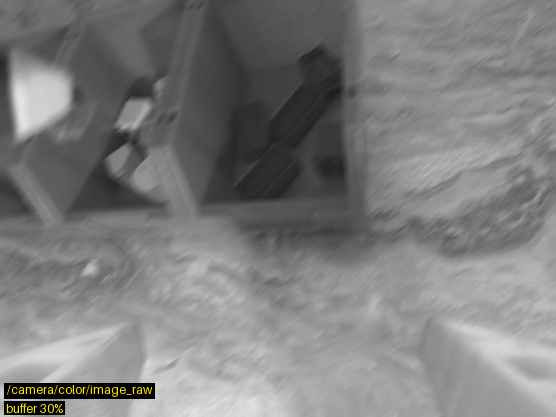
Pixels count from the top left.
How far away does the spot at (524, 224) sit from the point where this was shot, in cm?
26.8
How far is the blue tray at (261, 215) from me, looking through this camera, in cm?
27.9
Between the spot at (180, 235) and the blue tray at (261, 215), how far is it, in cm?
12.1
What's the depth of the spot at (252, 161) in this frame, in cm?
36.1
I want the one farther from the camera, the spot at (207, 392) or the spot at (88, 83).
spot at (88, 83)
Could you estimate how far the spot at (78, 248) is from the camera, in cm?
39.0
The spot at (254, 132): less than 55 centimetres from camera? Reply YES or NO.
YES.
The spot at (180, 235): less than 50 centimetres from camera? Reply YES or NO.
YES.
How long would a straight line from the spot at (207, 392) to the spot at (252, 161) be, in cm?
22.2
